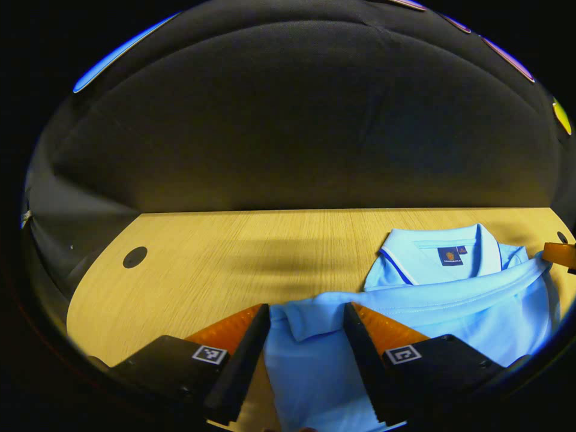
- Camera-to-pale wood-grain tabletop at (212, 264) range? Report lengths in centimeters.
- approx. 22.6 centimeters
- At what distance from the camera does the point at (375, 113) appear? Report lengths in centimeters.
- approx. 13.9 centimeters
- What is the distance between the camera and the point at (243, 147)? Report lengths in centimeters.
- approx. 19.2 centimeters
